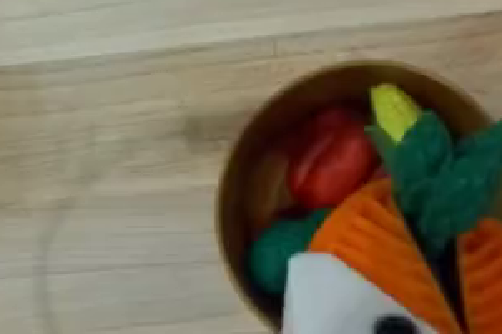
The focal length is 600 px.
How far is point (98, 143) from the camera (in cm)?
39.0
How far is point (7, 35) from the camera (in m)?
0.401
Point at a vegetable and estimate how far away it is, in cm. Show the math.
Pixel: (334, 158)
Edges: (294, 195), (363, 125)
Span in pixels = √((363 − 294)² + (195 − 125)²) = 98 px
Physical span ≈ 5.1 cm
Distance from the camera = focal length × physical span ÷ span in pixels = 600 × 5.1 ÷ 98 = 31.2 cm
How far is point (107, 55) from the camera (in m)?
0.394
